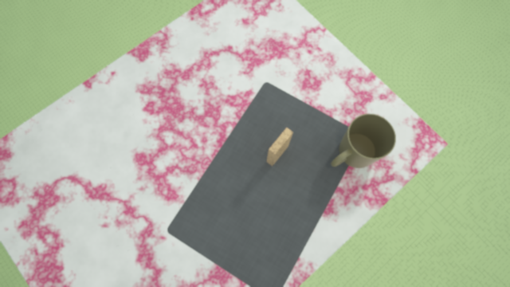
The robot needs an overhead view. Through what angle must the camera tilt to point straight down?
approximately 18 deg
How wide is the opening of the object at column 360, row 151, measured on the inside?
approximately 7.8 centimeters
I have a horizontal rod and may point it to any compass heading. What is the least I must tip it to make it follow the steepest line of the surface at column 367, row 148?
approximately 0 deg
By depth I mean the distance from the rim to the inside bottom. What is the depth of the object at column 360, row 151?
approximately 8.5 centimeters
